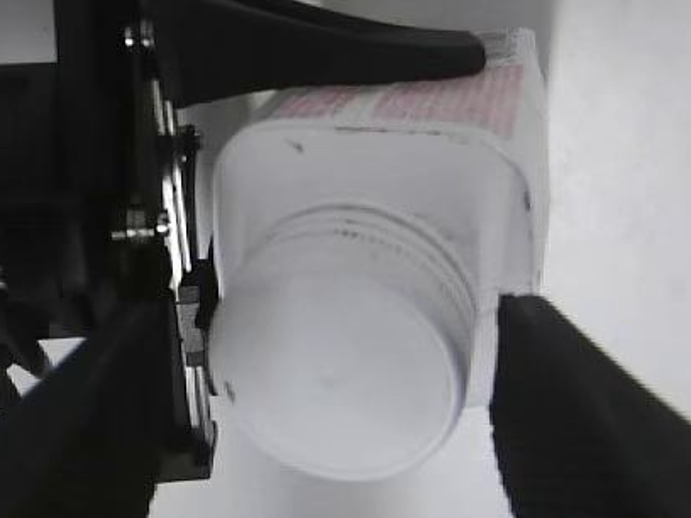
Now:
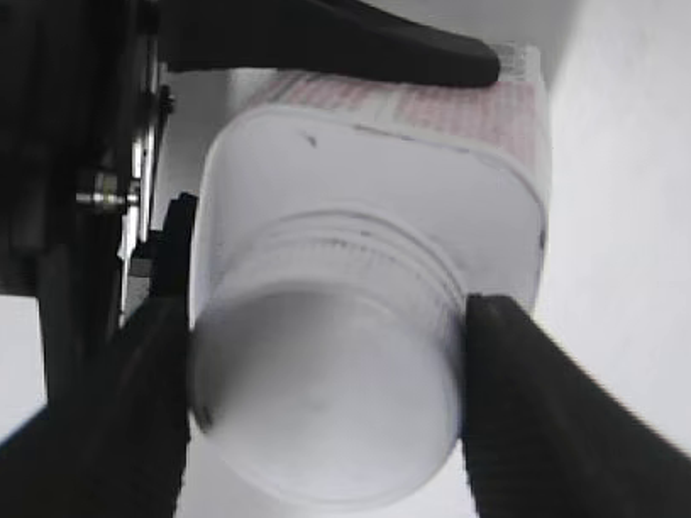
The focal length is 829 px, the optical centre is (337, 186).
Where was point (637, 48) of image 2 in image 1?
[622, 11]
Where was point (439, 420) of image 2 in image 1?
[445, 385]
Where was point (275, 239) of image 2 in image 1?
[279, 243]
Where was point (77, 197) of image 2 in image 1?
[112, 235]
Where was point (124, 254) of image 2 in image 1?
[174, 285]
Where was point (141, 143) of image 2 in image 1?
[170, 179]
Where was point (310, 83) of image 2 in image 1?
[302, 97]
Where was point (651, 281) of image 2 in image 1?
[681, 234]
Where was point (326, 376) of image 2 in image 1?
[337, 359]
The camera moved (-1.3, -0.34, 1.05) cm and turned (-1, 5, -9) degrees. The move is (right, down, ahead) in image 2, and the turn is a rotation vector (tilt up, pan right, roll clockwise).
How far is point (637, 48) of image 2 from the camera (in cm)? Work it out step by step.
In image 1: (622, 11)
Lens distortion: small
With the camera's turn undone = (622, 11) rotated by (1, -5, 9) degrees = (568, 41)
Disparity in x = 568 - 637 = -69 px
Pixels from centre = 568 - 337 = 231 px
Depth = (focal length × move right - pixels from centre × move ahead) / disparity = (829 × (-1.3) - 231 × 1.05) / (-69) = (-1077.7 - 242.55) / (-69) = -1320.25 / (-69) = 19.1 cm
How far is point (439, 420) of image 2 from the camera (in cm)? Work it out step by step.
In image 1: (445, 385)
Lens distortion: small
With the camera's turn undone = (445, 385) rotated by (1, -5, 9) degrees = (341, 377)
Disparity in x = 341 - 439 = -98 px
Pixels from centre = 341 - 337 = 4 px
Depth = (focal length × move right - pixels from centre × move ahead) / disparity = (829 × (-1.3) - 4 × 1.05) / (-98) = (-1077.7 - 4.2) / (-98) = -1081.9 / (-98) = 11.0 cm
